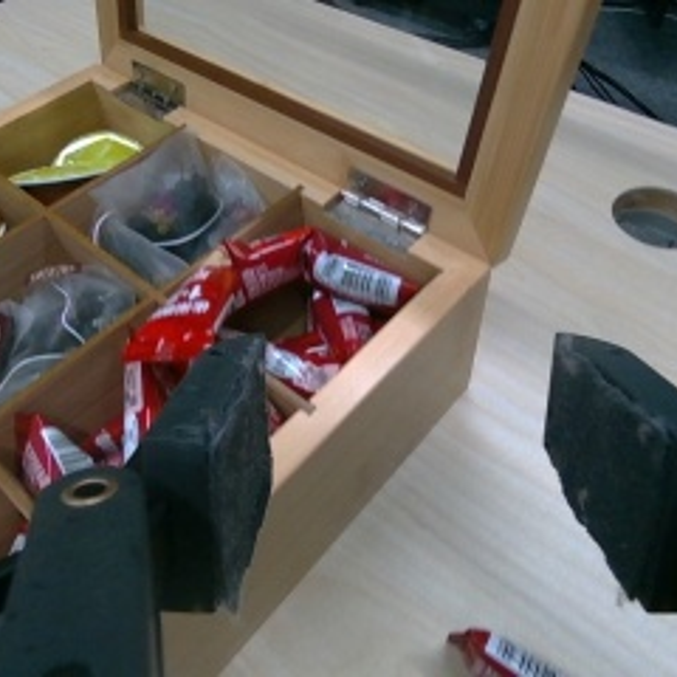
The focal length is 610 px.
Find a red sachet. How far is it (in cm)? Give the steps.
Location: (345, 269)
Endpoints: (346, 297), (368, 255)
Size in pixels = sqrt((368 - 346)^2 + (297 - 255)^2) = 47 px
True size ≈ 1.7 cm
Depth = focal length * true size / size in pixels = 610 * 1.7 / 47 = 22.1 cm
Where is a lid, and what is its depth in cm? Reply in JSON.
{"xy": [407, 97], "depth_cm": 40.7}
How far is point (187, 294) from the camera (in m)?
0.184
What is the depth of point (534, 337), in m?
0.281
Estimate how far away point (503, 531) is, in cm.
22.6
